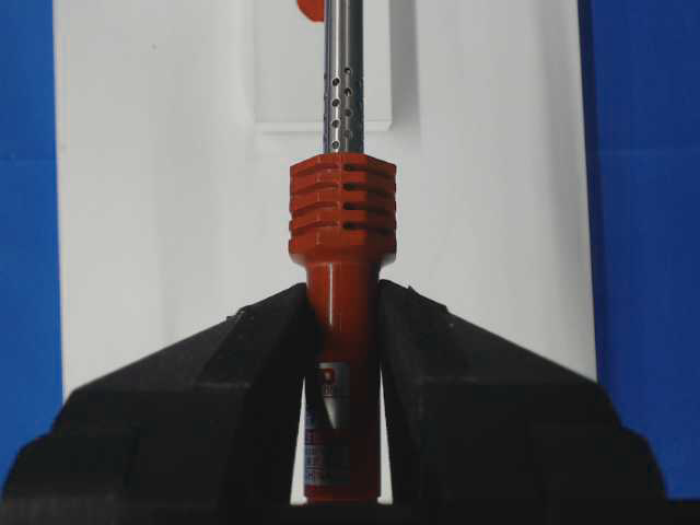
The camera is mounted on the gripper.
So is the ribbed collar at pixel column 342, row 211 further from the camera than 8 inches, would you say?
Options: No | Yes
No
Depth estimate for the point at column 470, row 92, please.
Options: 5.2 inches | 7.9 inches | 12.2 inches
12.2 inches
Relative to the camera, is the point at column 632, row 330 nearer than the point at column 359, row 445?
Options: No | Yes
No
How much is the distance from the point at column 535, row 36 to the ribbed collar at pixel column 342, row 211?
Options: 8.1 inches | 15.3 inches | 4.3 inches | 2.3 inches
8.1 inches
For this image, determine the depth of the point at column 19, row 25.
Options: 7.3 inches | 12.3 inches | 4.3 inches
12.3 inches
Need depth of the point at column 79, row 283 from the camera.
Options: 12.0 inches | 17.9 inches | 8.1 inches | 26.6 inches
12.0 inches
Estimate how far the point at column 443, row 253 lies from the point at column 632, row 330 in the physical scene.
Options: 3.5 inches | 5.5 inches | 8.6 inches
3.5 inches
What depth would a depth sensor at the camera report for the point at column 443, row 253?
Options: 22.7 inches | 12.1 inches | 42.6 inches
12.1 inches
